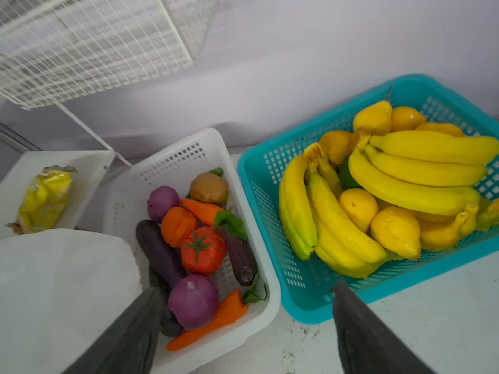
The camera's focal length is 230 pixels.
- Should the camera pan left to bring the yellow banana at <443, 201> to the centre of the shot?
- no
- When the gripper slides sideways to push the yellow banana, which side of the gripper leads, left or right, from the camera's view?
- right
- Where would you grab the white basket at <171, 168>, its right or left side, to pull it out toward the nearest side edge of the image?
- left
